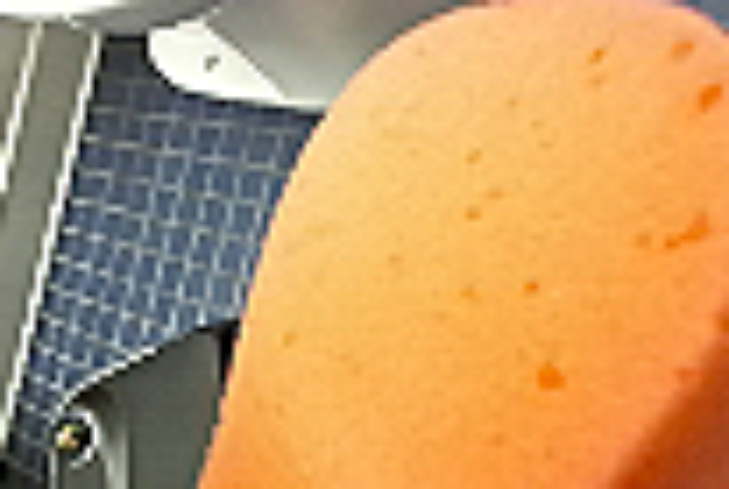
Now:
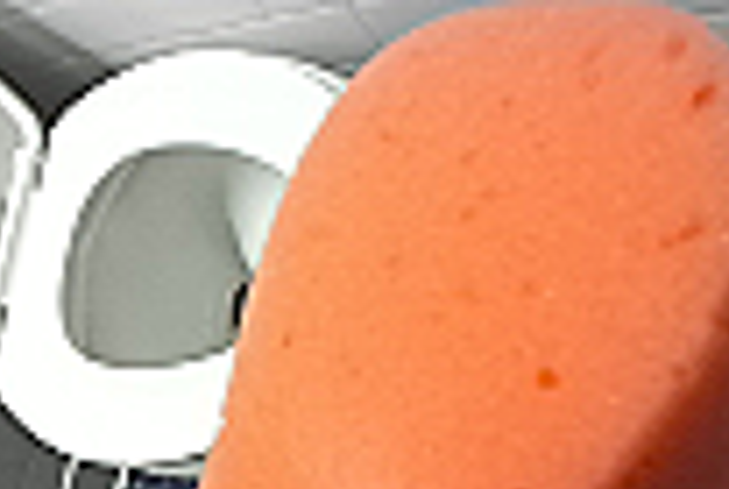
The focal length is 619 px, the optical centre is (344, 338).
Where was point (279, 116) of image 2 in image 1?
out of view
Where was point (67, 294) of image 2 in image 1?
out of view
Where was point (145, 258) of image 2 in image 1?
out of view
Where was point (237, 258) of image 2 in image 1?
out of view
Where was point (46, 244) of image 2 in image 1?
out of view
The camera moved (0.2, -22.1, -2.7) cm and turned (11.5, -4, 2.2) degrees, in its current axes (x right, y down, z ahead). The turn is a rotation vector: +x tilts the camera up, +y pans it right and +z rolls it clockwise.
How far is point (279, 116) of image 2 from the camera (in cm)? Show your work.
Match in image 1: out of view, so can't triangulate
Estimated depth: about 50.5 cm
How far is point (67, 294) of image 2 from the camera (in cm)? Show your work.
Match in image 1: out of view, so can't triangulate
Estimated depth: about 61.3 cm
